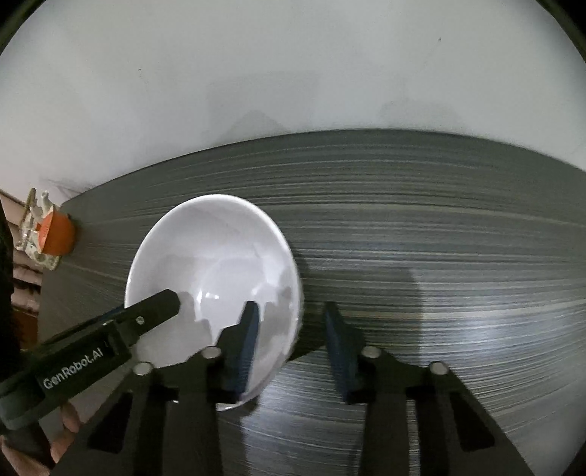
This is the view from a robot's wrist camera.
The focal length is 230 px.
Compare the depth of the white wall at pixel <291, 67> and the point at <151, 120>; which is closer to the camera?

Pretty sure it's the white wall at pixel <291, 67>.

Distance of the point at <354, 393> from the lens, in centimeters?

The point at <354, 393> sits about 6.4 cm away.

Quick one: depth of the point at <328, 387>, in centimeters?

Close to 13.2 cm.

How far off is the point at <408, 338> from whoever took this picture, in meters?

0.129 m from the camera.

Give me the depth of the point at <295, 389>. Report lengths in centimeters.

Estimated at 13.6 cm.

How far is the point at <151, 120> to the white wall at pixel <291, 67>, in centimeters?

About 15.1 cm apart.

